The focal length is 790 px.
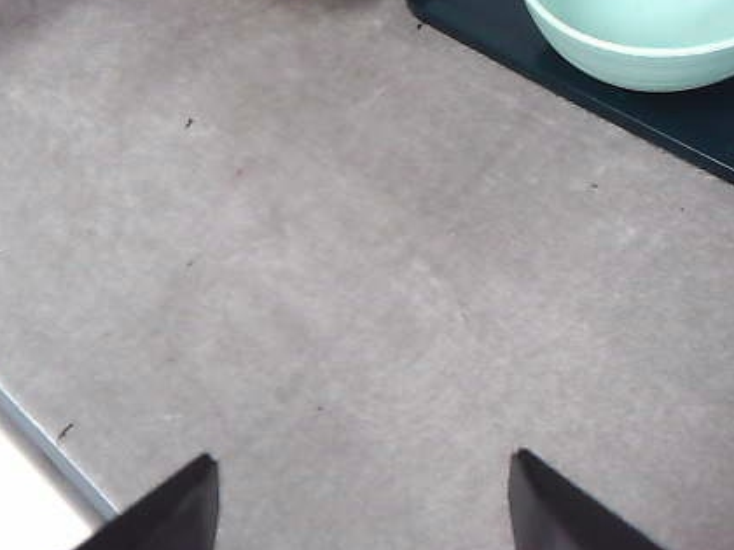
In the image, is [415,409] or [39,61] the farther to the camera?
[39,61]

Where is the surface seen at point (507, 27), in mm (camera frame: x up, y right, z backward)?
(112, 64, -360)

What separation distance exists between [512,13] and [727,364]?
182mm

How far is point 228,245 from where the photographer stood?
35.9 cm

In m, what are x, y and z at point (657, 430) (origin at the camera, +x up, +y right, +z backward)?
(-0.056, 0.104, -0.282)

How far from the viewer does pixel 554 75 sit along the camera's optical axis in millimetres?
342

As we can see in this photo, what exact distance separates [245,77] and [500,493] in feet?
0.769

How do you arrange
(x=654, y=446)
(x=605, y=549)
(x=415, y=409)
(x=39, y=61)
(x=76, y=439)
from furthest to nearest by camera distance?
(x=39, y=61) → (x=76, y=439) → (x=415, y=409) → (x=654, y=446) → (x=605, y=549)

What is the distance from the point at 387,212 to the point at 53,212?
173 mm

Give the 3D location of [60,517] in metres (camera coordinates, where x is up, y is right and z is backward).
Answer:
(-0.103, -0.130, -0.332)

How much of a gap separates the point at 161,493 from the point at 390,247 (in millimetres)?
237

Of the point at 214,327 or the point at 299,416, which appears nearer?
the point at 299,416

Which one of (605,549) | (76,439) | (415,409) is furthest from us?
(76,439)

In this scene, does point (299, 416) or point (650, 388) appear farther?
point (299, 416)

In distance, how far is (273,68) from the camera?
39.1 centimetres

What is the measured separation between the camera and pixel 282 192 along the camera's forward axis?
0.362 metres

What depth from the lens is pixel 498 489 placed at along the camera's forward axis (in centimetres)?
28.8

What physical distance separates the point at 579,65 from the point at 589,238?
0.068m

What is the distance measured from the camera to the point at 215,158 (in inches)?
14.94

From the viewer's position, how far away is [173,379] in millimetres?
341

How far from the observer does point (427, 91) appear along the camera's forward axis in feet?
1.188

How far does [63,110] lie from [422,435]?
0.262 m

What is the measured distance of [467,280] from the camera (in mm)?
322
